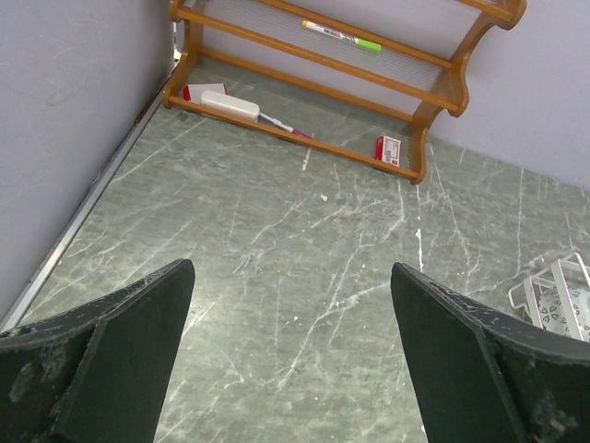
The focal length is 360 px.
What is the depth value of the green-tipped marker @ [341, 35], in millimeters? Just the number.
627

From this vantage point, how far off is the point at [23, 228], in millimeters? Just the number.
410

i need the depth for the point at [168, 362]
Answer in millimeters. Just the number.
124

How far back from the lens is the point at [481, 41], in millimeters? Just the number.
636

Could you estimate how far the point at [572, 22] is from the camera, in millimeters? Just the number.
590

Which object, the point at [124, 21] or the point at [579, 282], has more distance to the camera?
point at [579, 282]

